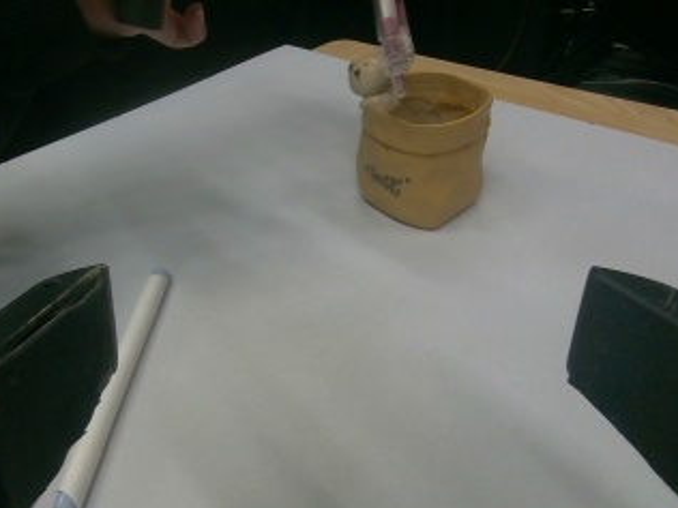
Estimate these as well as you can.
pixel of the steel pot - not visible
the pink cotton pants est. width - pink cotton pants not found
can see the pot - yes
